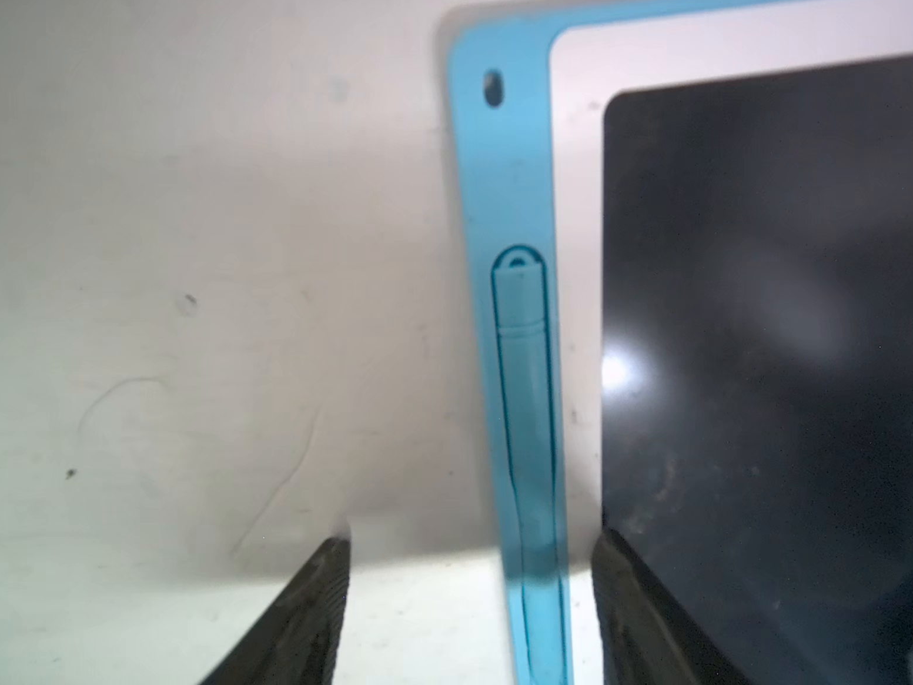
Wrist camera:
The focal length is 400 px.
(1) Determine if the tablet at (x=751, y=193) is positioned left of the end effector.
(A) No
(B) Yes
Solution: (A)
